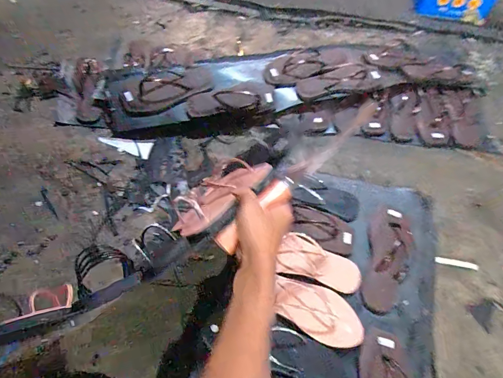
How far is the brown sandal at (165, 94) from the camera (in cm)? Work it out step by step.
Edge pixels: (122, 108), (206, 68)
Actual size ~ 24.6 cm
Size in the image = sqrt((206 - 122)**2 + (108 - 68)**2) = 93 px
Focal length ~ 320 px
Distance from the camera = focal length * actual size / size in the image = 320 * 24.6 / 93 = 84.6 cm
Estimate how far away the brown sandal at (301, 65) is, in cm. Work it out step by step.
Edge pixels: (264, 79), (343, 49)
Actual size ~ 23.2 cm
Size in the image = sqrt((343 - 264)**2 + (79 - 49)**2) = 85 px
Distance from the camera = focal length * actual size / size in the image = 320 * 23.2 / 85 = 87.3 cm
